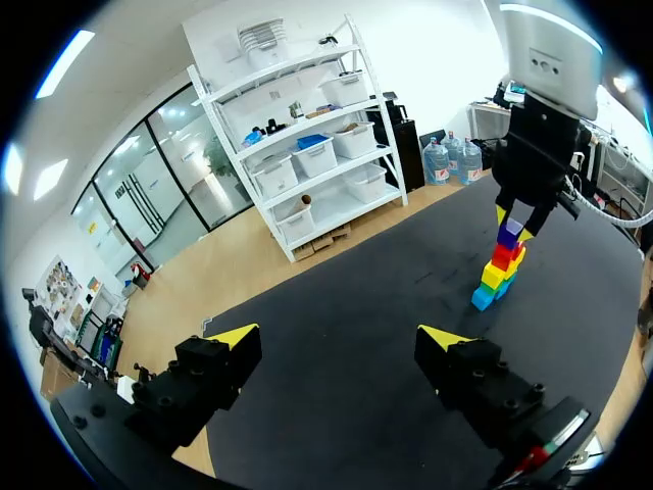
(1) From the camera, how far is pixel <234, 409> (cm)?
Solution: 28.3
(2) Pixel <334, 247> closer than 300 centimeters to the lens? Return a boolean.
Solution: True
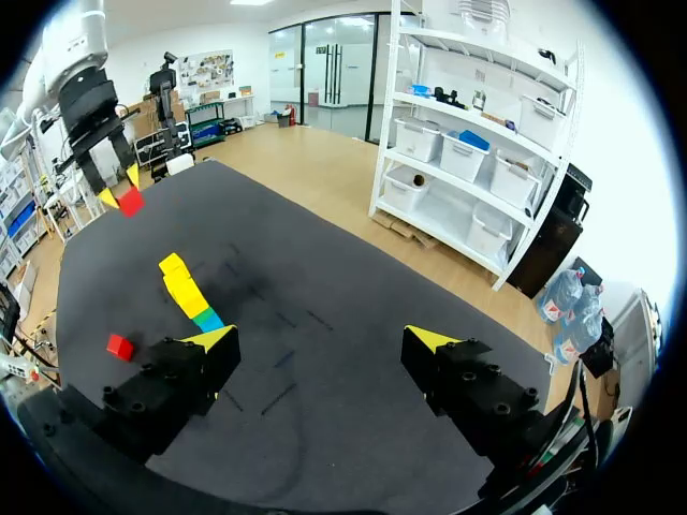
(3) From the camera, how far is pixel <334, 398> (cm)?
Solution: 22.6
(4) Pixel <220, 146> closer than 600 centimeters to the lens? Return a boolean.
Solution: True
